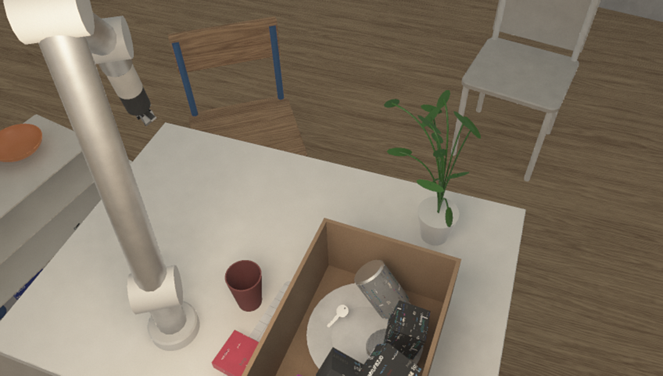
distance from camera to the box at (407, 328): 105 cm
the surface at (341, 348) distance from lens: 116 cm
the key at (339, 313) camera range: 119 cm
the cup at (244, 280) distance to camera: 124 cm
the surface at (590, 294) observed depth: 226 cm
